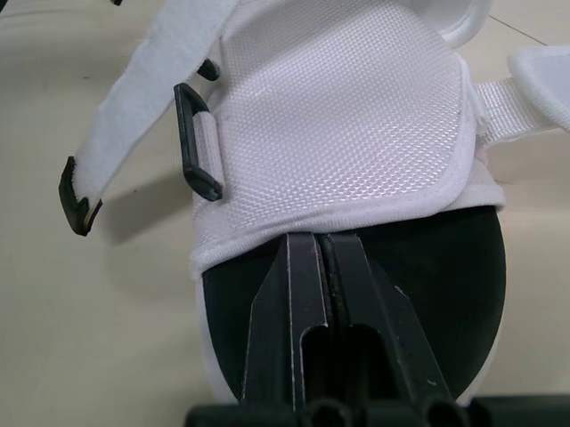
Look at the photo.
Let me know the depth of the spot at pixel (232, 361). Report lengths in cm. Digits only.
9.1
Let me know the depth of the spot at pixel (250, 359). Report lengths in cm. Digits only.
5.9
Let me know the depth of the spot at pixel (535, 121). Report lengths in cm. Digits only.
10.0
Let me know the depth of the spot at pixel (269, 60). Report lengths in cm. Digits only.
11.6
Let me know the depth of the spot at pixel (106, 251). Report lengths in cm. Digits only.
12.4
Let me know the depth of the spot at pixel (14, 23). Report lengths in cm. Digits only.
25.2
